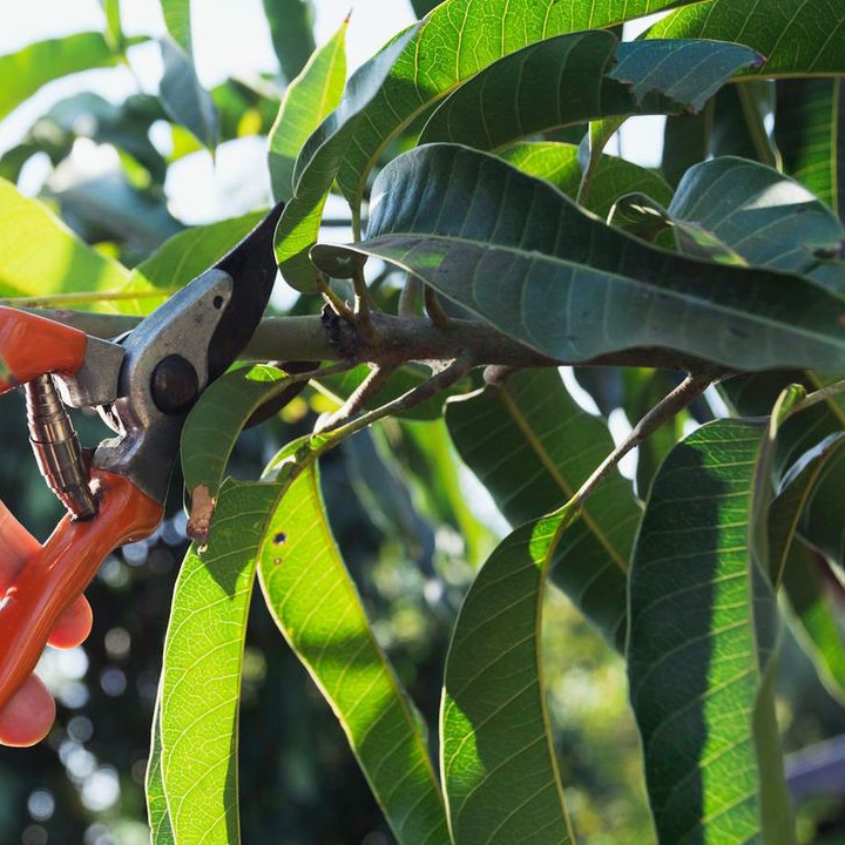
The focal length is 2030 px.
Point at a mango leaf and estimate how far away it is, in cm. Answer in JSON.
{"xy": [593, 276], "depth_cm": 46.5}
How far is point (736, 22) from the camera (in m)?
0.557
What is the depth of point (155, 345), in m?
0.591
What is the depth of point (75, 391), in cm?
58.6
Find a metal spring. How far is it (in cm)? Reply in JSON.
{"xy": [58, 448], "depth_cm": 58.0}
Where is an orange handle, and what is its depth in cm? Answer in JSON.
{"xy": [6, 654], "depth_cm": 59.9}
